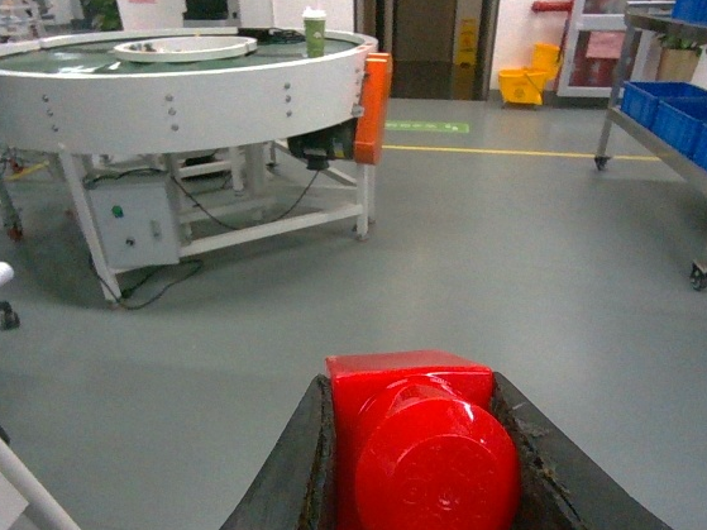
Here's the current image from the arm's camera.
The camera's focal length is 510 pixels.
<question>From the camera's point of view, is point (390, 499) or the shelf near (672, 153) farther away?</question>
<answer>That's the shelf near (672, 153).</answer>
<question>Give me the depth of the red block near (429, 482).</question>
<answer>The red block near (429, 482) sits about 0.2 feet away.</answer>
<question>How far from the camera would you say point (175, 141) is?</question>
<answer>That's 5.4 feet.</answer>
<question>Which is farther away in this picture, point (329, 438) or point (135, 195)?</question>
<answer>Point (135, 195) is more distant.</answer>
<question>Give the depth of point (483, 377) relative to the camera.</question>
<answer>The depth is 0.3 feet.</answer>
